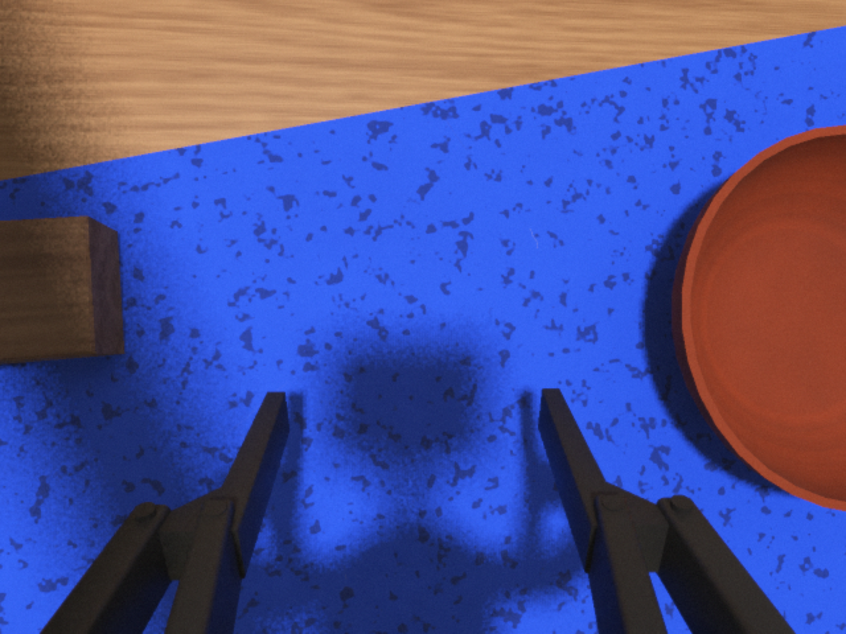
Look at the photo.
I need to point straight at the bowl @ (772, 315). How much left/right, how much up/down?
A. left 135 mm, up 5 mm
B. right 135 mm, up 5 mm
B
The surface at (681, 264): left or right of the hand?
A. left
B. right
B
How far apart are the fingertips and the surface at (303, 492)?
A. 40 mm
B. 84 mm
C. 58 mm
C
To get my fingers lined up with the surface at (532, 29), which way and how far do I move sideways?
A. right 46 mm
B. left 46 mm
A
